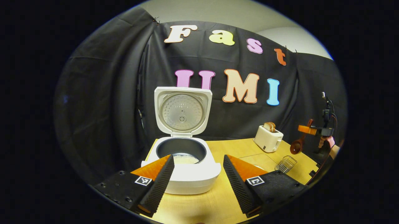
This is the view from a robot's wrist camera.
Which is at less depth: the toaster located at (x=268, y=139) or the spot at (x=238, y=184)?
That's the spot at (x=238, y=184).
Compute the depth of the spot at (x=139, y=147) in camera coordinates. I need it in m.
The spot at (x=139, y=147) sits about 0.675 m away.
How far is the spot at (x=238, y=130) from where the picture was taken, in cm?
Estimated at 80.8 cm.
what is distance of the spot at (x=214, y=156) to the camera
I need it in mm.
I'd estimate 536 mm.
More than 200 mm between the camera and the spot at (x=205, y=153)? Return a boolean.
true
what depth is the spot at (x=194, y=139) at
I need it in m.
Maybe 0.446 m.
